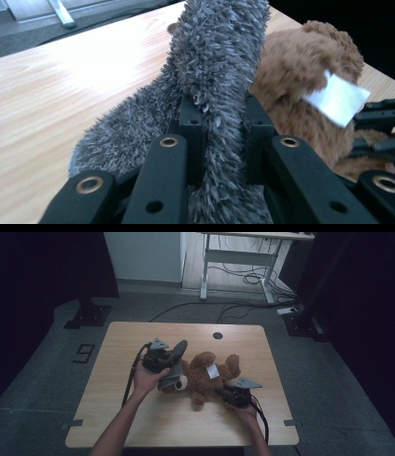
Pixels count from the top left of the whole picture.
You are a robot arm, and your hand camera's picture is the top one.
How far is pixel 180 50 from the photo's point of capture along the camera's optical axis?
0.108 m

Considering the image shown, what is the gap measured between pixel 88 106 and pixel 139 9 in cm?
153.6

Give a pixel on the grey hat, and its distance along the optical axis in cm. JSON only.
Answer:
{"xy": [217, 57], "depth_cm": 9.8}

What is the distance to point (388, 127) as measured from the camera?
24.2 centimetres

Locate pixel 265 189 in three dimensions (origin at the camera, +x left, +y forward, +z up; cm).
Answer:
(-2.5, 7.8, -2.8)

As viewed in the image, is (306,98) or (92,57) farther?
(92,57)

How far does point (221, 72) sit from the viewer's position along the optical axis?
9.6 centimetres

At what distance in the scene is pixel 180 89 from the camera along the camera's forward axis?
11.6 cm

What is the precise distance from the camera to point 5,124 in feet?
0.917

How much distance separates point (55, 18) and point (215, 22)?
177.6cm

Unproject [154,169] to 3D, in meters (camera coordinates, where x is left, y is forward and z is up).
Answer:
(0.012, 0.063, -0.017)

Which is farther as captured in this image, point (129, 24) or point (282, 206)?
point (129, 24)

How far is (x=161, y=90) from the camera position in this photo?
0.126m

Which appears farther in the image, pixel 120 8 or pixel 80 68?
pixel 120 8

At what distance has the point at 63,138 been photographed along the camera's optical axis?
27.4cm

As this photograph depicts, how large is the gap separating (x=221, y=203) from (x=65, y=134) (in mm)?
262

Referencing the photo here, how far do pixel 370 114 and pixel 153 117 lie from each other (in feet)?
0.836

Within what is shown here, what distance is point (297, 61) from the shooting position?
6.65 inches
